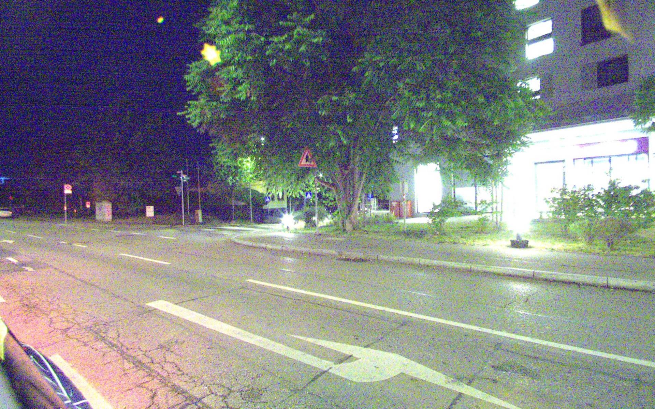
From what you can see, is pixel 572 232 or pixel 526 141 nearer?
pixel 572 232

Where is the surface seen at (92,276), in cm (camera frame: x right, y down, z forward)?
(-474, 146, 701)

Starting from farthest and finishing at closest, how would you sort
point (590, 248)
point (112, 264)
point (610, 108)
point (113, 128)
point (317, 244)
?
point (113, 128) > point (610, 108) > point (317, 244) > point (112, 264) > point (590, 248)

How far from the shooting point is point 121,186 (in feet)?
90.0

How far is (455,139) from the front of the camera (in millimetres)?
12039

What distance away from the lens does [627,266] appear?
6297mm

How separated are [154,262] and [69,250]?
4.94 m

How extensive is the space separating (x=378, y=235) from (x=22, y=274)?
950cm

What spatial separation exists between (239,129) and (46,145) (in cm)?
4762

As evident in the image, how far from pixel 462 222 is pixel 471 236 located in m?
6.71

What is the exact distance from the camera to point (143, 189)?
30161mm

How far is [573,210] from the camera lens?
1000 centimetres

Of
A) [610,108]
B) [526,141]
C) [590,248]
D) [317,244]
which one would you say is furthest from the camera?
[610,108]

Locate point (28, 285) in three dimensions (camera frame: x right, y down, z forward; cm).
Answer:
(-550, 149, 637)

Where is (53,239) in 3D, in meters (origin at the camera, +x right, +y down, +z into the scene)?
(-12.45, 1.60, 15.74)

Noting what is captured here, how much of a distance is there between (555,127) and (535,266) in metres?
11.9

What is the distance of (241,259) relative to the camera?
893 cm

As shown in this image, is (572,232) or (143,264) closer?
(143,264)

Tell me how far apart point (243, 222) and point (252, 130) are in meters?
21.9

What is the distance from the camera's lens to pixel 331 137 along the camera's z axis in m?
9.65

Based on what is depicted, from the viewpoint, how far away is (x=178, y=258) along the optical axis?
9.21m

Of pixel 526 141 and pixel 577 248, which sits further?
pixel 526 141

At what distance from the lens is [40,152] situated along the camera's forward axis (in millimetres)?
44285
